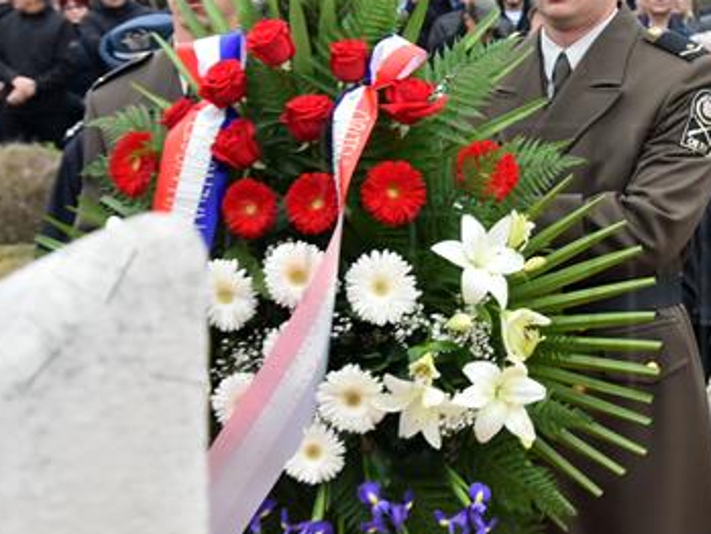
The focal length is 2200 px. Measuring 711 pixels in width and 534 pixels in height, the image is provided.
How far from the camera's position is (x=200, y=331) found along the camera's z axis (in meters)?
1.87

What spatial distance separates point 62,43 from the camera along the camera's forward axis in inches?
612

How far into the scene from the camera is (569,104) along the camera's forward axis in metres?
5.28

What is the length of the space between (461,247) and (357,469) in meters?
0.49

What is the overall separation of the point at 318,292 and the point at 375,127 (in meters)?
0.42

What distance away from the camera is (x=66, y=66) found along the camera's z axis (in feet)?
50.8

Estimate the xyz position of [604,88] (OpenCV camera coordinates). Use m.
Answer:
(0.60, -0.43, 5.27)

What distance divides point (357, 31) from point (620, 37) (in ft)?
3.47

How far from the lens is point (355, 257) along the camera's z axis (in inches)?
170

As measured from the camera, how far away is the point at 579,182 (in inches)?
205

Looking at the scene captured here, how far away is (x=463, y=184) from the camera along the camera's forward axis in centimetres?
434

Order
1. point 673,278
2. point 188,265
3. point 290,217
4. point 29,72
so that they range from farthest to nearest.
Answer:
point 29,72 → point 673,278 → point 290,217 → point 188,265

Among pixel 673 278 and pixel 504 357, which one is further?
pixel 673 278

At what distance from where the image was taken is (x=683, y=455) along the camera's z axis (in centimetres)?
522

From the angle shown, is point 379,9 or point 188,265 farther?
point 379,9

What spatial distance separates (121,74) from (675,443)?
63.6 inches

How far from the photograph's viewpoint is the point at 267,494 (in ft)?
13.7

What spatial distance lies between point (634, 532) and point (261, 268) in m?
1.33

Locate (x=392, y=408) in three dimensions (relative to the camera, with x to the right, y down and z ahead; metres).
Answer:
(0.07, 0.27, 4.22)

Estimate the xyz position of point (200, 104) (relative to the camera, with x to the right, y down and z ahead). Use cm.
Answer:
(-31, -32, 441)

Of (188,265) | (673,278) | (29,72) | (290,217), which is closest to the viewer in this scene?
(188,265)

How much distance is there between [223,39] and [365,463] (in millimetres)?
913
